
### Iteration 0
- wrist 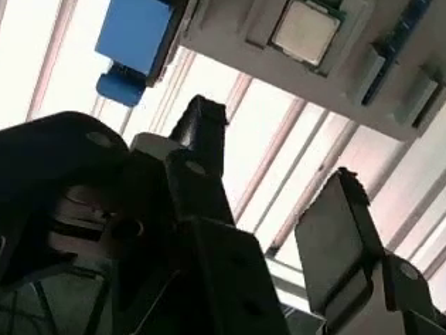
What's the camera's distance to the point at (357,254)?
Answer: 4.8 in
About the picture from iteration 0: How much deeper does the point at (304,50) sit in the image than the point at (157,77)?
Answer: 5.2 in

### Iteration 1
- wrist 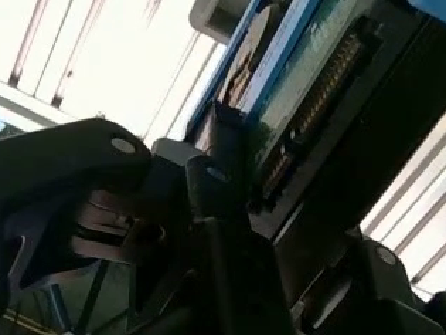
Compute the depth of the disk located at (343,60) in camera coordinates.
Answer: 4.4 in
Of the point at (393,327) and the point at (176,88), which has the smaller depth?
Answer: the point at (393,327)
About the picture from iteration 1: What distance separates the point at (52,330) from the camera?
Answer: 64.2 in
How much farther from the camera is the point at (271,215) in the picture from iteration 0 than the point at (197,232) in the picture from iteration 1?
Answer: 12.8 in
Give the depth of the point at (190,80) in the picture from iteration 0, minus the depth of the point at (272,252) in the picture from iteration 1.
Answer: 10.9 in
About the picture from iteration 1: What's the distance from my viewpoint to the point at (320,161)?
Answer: 4.6 in
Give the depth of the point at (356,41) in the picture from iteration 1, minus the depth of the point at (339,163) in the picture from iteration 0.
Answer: -11.4 in
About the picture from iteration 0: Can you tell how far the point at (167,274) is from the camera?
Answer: 3.8 in
